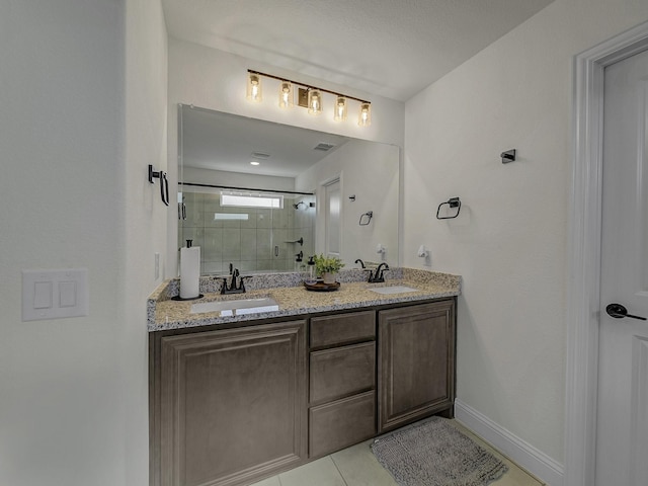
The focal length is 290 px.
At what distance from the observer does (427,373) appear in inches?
76.1

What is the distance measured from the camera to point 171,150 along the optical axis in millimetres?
1828

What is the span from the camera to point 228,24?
65.4 inches

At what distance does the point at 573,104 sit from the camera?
4.56 ft

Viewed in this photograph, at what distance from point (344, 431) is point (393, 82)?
2.48 m

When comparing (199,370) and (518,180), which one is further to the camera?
(518,180)

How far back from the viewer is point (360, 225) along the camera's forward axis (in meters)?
2.46

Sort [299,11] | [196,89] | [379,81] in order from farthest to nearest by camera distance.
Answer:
[379,81], [196,89], [299,11]

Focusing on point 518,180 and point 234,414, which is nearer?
point 234,414

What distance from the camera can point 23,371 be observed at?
0.71m

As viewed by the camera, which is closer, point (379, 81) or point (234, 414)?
point (234, 414)

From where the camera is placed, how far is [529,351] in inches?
63.3

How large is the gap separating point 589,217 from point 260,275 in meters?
1.87

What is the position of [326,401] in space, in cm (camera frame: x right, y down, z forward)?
(1, 89, 159)

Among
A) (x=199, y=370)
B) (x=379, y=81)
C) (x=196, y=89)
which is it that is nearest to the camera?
(x=199, y=370)

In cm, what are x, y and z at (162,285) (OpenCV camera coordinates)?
(-91, 24, 161)

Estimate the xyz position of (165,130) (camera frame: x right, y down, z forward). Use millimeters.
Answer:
(-950, -677, 1711)

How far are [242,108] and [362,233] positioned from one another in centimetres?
133

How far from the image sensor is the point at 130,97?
85cm

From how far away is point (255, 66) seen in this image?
6.57 feet

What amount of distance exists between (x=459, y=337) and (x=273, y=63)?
7.74ft

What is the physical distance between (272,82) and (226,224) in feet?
3.54

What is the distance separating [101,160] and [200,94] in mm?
1335
